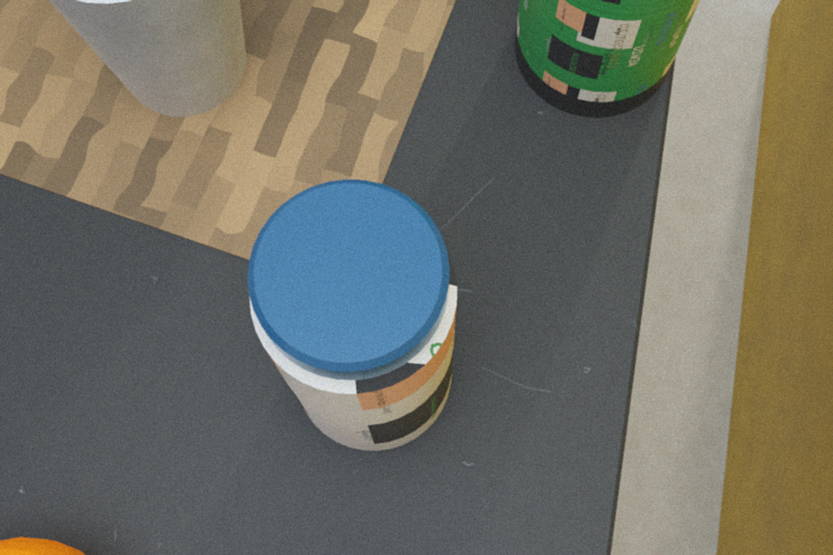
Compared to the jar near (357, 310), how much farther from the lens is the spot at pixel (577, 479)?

Around 0.120 m, I think.

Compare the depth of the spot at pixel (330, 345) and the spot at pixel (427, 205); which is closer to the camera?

Closer: the spot at pixel (330, 345)

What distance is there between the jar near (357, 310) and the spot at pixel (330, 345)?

The distance is about 0.012 m.

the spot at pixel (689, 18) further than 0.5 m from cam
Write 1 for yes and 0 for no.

0

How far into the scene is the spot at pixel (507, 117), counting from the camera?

Looks like 0.454 m.

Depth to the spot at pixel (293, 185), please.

Looks like 0.445 m.

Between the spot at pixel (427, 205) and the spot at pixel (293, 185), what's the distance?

It comes to 0.057 m.

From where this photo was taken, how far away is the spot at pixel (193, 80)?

Depth: 0.423 m.

